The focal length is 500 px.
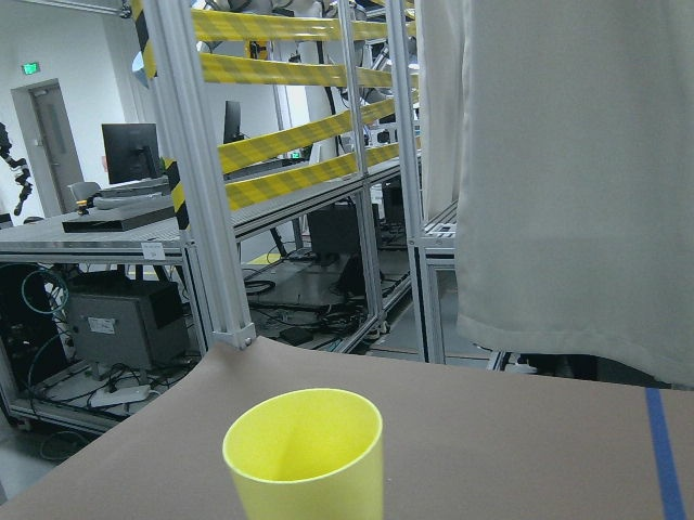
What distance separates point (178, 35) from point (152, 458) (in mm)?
368

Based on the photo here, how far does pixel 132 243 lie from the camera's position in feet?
4.823

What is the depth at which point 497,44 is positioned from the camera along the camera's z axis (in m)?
0.902

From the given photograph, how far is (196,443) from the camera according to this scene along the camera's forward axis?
40.6cm

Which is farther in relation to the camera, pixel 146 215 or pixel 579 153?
pixel 146 215

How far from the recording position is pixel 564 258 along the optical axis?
3.171 feet

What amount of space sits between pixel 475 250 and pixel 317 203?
3.389 ft

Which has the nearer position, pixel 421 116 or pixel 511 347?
pixel 511 347

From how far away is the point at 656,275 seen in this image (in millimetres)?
880

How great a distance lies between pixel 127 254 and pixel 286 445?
1369mm

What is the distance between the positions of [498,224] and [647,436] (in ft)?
2.207

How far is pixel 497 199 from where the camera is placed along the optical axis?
0.976 m

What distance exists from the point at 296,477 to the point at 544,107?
2.740 ft

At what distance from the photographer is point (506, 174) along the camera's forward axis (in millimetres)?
958

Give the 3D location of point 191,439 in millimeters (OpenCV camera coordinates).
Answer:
(-128, 146, 413)

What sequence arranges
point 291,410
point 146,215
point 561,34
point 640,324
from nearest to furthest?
1. point 291,410
2. point 561,34
3. point 640,324
4. point 146,215

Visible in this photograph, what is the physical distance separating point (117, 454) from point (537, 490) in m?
0.316

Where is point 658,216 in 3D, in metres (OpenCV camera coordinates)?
(0.530, -0.078, 0.853)

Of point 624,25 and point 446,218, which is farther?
point 446,218

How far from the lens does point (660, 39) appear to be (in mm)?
782

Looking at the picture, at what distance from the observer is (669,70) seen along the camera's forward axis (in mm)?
787

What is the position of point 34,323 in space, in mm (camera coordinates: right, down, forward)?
(-1346, 264, 2159)

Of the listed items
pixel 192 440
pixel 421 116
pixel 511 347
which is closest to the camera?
pixel 192 440
